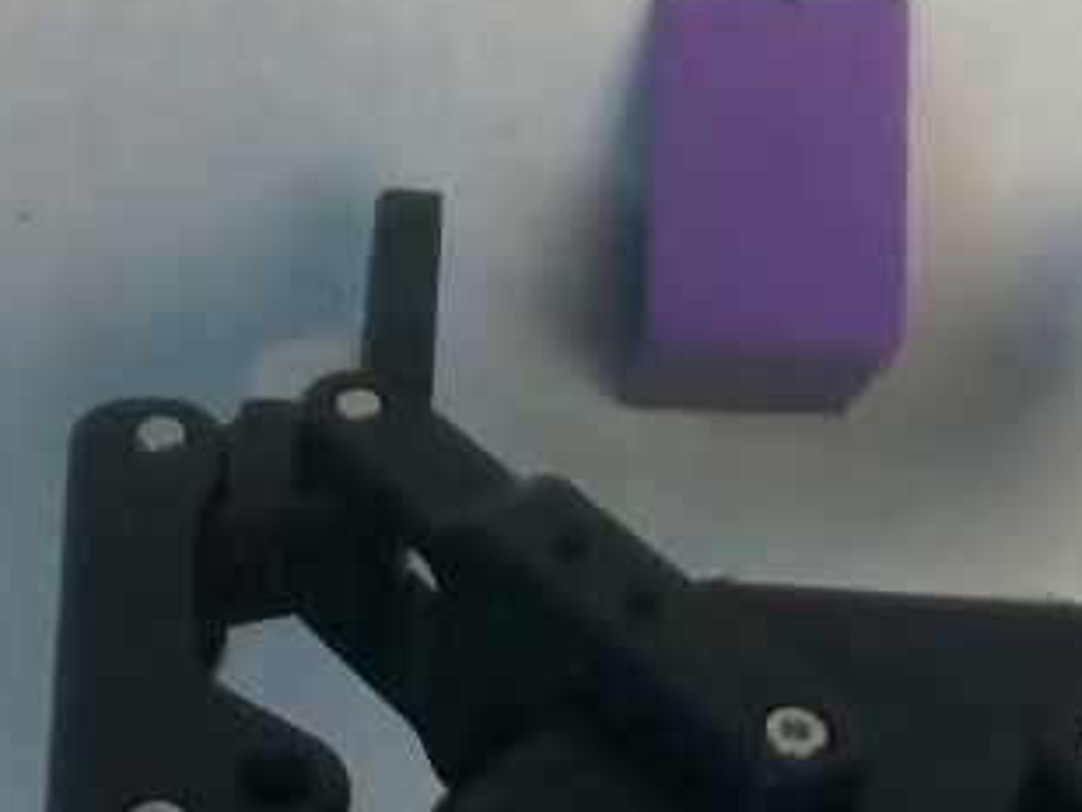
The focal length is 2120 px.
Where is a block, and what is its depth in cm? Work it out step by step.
Location: (779, 78)
Opposite edges: (649, 191), (904, 201)
Apparent size = sqrt((904 - 649)^2 + (201 - 191)^2) = 255 px
Actual size ≈ 2.8 cm
Depth = focal length * actual size / apparent size = 2120 * 2.8 / 255 = 23.3 cm
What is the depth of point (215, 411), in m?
0.28
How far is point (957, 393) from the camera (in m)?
0.28
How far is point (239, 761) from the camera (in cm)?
15.0
